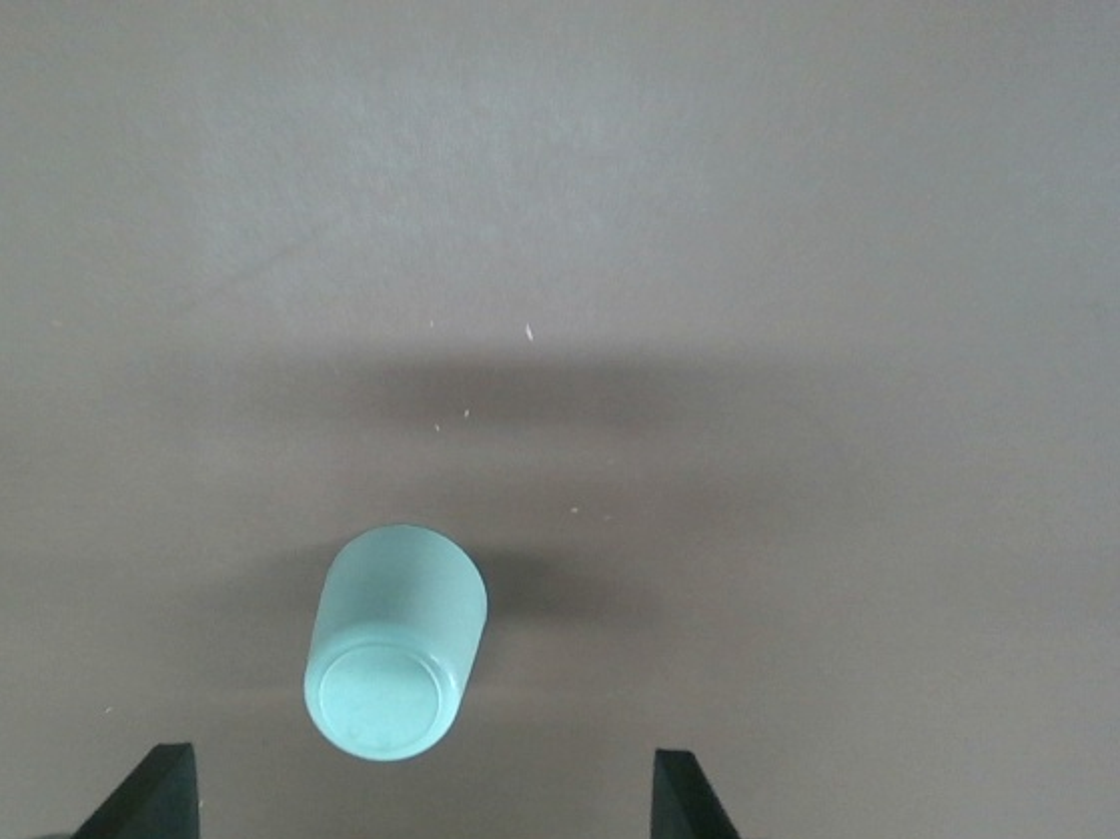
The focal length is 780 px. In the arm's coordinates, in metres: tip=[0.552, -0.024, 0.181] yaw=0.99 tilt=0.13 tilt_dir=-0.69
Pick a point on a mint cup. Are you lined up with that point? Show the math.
Mint cup: at (401, 619)
Spot straight below the gripper: (461, 515)
Gap right in the picture ≈ -0.020 m
Gap up in the picture ≈ -0.018 m
Picture right, in the arm's axes = (cos(yaw), sin(yaw)) = (cos(0.99), sin(0.99)) = (0.549, 0.836)
Picture up, in the arm's axes = (-sin(yaw), cos(yaw)) = (-0.836, 0.549)
Move = gap right · picture right + gap up · picture up = -0.020 · (0.549, 0.836) + (-0.018) · (-0.836, 0.549) = (0.004, -0.027) m
Goal = tip + move = (0.552, -0.024) + (0.004, -0.027) = (0.556, -0.051) m
Distance to move = √(0.004² + (-0.027)²) = 0.027 m
Lined up (within 0.02 m)? 0.027 ≥ 0.02, so no
